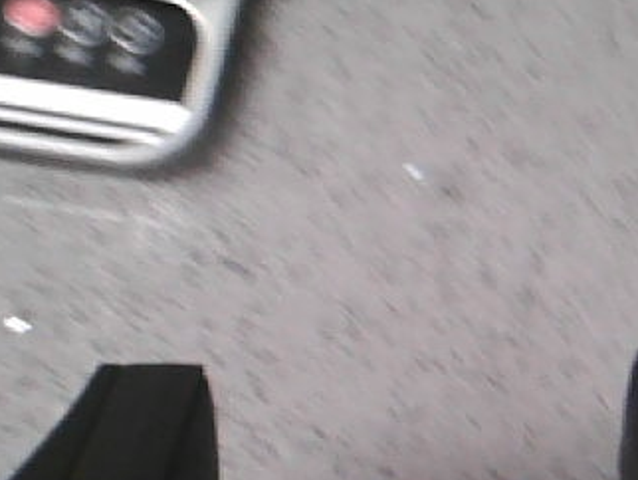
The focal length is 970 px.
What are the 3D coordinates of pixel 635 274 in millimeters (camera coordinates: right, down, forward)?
(85, 9, 259)

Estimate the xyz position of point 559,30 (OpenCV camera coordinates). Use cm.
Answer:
(7.4, -6.4, 29.1)

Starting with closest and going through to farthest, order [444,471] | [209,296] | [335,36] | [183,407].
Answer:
[183,407] < [444,471] < [209,296] < [335,36]

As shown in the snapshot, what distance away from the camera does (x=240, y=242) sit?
0.882 feet

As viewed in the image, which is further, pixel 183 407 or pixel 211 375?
pixel 211 375

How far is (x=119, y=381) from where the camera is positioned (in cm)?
12.2

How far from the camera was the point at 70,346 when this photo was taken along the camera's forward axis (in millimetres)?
260

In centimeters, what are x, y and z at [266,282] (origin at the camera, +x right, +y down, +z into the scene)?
(-1.4, 1.1, 26.4)

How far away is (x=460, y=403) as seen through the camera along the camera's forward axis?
0.248 metres

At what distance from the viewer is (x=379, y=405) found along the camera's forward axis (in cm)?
24.9

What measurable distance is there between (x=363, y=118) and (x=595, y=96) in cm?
6.9

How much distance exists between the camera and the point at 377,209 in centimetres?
27.0

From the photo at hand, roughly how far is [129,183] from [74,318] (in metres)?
0.040

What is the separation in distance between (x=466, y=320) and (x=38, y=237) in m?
0.118

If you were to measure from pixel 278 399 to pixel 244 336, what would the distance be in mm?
19

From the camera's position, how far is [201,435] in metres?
0.121

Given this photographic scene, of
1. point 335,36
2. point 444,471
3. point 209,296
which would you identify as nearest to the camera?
point 444,471

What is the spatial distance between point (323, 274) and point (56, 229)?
74mm

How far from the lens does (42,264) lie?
0.270 metres

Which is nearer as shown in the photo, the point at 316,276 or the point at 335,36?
the point at 316,276

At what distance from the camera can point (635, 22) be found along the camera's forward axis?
0.955ft

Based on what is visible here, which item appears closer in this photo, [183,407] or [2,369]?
[183,407]

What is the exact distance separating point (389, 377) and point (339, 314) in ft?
0.070
